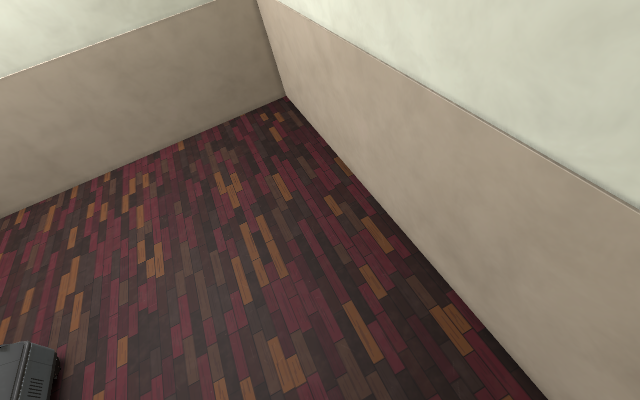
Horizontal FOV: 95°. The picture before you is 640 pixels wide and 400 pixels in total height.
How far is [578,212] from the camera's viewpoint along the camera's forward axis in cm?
51.5

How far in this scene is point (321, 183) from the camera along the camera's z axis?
5.374ft

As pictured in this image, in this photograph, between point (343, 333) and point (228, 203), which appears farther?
point (228, 203)

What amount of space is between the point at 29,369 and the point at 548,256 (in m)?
1.726

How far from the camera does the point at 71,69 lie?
1683 millimetres

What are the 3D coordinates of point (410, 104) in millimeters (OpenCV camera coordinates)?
(256, -271, 832)

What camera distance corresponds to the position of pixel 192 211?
1698 mm

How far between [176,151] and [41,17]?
942 millimetres

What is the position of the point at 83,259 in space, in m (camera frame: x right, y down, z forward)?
(-1.307, 0.329, 1.622)

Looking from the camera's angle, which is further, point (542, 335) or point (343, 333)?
point (343, 333)

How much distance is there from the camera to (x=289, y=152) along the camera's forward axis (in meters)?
1.872

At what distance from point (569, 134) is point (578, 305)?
374 millimetres

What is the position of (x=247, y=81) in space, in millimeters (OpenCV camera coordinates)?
(-529, -865, 2144)

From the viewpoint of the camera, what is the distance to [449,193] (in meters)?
0.856

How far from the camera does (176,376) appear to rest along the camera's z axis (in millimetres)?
1126

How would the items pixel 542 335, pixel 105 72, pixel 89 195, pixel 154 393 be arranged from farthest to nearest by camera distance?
pixel 89 195
pixel 105 72
pixel 154 393
pixel 542 335

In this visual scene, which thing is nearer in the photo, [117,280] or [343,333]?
[343,333]

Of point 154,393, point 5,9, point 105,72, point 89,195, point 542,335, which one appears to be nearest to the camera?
point 542,335

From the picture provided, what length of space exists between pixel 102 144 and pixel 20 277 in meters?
0.908

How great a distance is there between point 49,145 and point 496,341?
2.620 meters

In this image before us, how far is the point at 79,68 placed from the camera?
1.695 metres

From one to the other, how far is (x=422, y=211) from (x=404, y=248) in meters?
0.274

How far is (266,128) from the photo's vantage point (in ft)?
6.890
